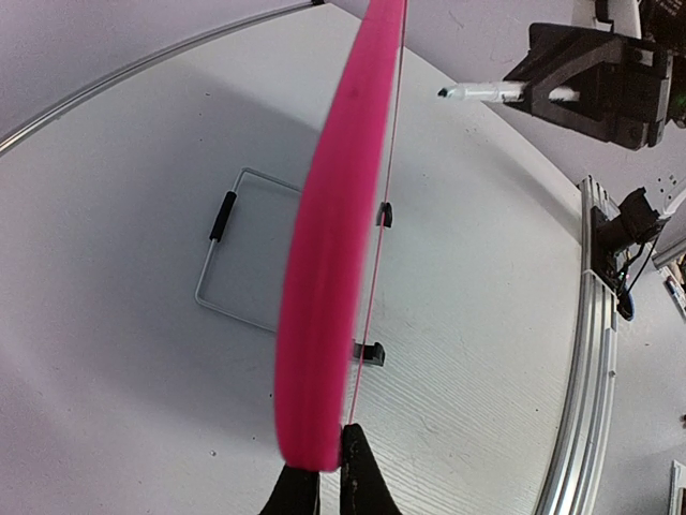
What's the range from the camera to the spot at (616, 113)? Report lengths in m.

0.16

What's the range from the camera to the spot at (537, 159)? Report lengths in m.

0.65

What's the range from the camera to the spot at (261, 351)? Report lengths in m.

0.29

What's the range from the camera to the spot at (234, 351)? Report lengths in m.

0.29

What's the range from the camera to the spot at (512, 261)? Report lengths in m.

0.46

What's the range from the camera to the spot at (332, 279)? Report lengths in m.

0.07

